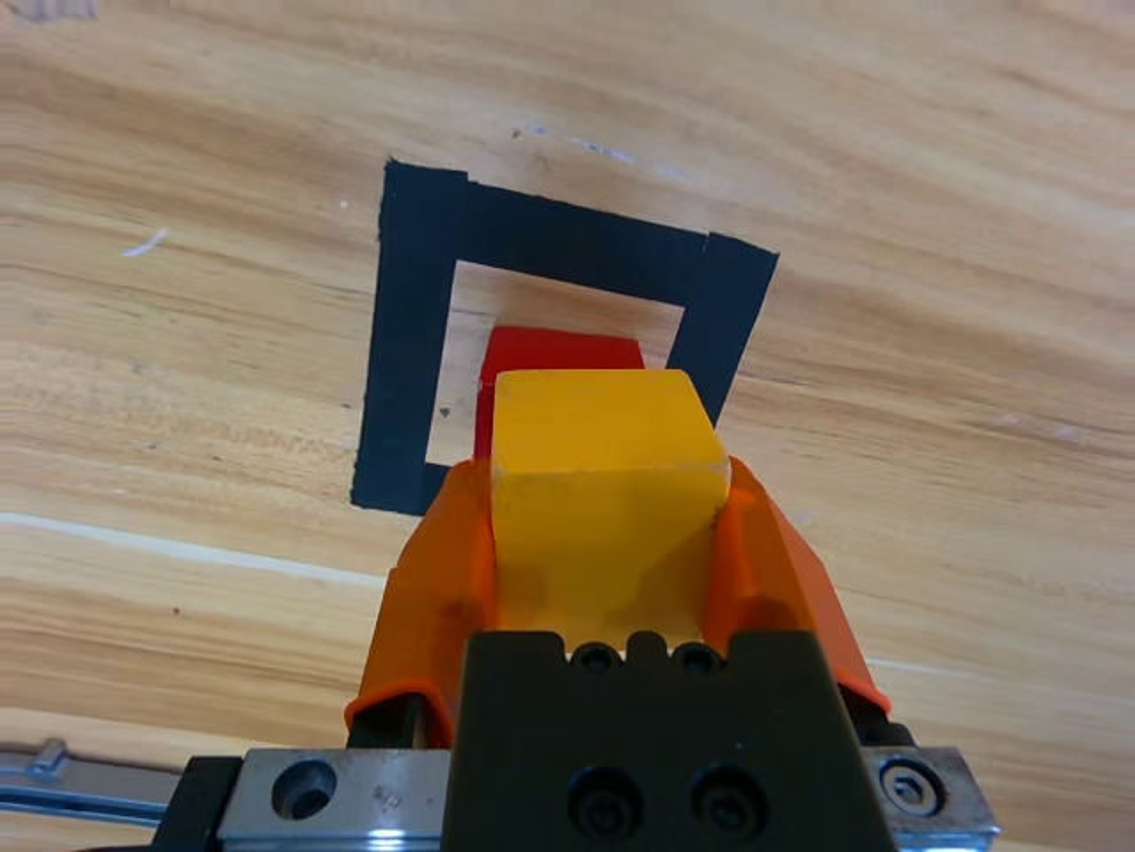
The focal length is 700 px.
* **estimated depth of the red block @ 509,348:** 18.4 centimeters
